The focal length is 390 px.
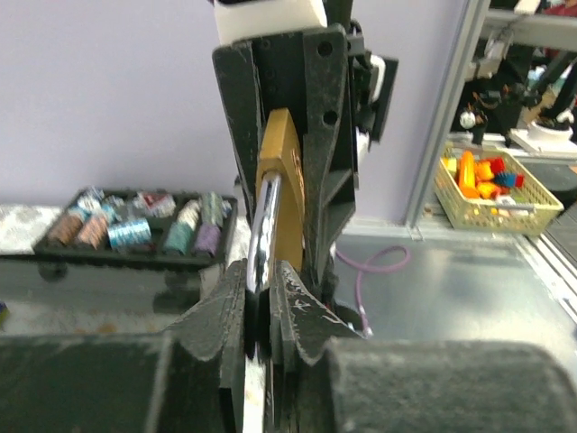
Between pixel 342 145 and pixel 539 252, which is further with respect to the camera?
pixel 539 252

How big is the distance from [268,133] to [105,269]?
337 mm

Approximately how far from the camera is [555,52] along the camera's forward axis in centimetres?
113.5

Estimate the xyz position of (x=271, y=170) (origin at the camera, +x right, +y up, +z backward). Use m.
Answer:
(-0.007, 0.018, -0.153)

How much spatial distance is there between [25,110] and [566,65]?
1.38m

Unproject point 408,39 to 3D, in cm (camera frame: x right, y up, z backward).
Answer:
(20.6, 30.5, -67.7)

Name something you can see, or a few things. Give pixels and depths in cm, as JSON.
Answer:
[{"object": "silver shackle", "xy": [264, 225], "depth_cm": 13.3}]

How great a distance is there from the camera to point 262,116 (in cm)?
20.3

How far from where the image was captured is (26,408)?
0.03 metres

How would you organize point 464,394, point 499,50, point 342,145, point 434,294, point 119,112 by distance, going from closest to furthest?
1. point 464,394
2. point 342,145
3. point 434,294
4. point 119,112
5. point 499,50

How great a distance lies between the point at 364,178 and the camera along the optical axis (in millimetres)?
820

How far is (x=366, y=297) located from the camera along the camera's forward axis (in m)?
0.67

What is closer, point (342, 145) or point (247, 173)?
point (247, 173)

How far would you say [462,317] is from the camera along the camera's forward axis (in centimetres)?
64.7

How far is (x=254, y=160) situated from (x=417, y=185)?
2.237 feet

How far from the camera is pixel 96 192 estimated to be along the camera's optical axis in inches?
30.47

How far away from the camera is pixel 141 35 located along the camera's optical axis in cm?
66.9

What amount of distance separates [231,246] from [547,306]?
0.57 metres
